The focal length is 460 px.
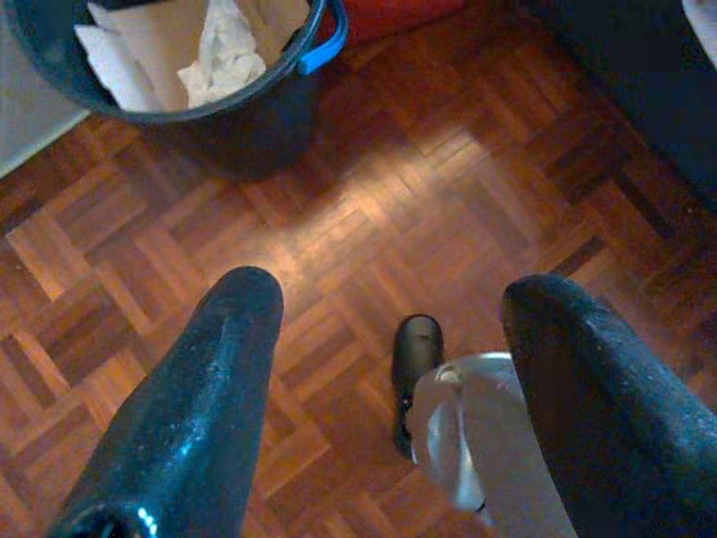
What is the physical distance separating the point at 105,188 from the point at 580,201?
0.708 metres

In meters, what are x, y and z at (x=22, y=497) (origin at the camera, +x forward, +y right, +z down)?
(0.622, -0.470, 0.317)

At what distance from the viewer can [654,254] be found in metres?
0.640

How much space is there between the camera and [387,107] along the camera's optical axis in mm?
673

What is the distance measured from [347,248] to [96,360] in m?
0.398

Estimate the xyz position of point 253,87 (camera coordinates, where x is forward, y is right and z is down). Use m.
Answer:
(0.373, -0.089, -0.152)

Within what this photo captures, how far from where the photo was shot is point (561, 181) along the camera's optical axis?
2.150 ft

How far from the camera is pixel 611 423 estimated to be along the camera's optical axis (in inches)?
2.48

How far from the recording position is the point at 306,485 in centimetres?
61.8

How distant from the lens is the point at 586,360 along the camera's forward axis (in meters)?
0.069

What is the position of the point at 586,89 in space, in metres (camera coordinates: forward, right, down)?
(0.666, 0.341, -0.272)

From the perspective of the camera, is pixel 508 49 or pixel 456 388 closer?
pixel 456 388

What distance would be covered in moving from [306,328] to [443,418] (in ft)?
1.158

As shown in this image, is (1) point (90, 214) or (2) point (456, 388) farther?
(1) point (90, 214)

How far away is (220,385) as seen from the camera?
0.062 m

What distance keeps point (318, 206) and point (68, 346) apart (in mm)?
417

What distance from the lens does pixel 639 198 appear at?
2.129ft

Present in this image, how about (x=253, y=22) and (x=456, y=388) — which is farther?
(x=253, y=22)

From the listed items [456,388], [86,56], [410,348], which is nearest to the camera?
[456,388]

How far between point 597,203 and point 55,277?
806 millimetres

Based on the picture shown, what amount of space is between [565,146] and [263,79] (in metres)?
0.480

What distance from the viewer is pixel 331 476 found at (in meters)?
0.619

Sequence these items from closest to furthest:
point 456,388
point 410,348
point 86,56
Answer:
1. point 456,388
2. point 86,56
3. point 410,348
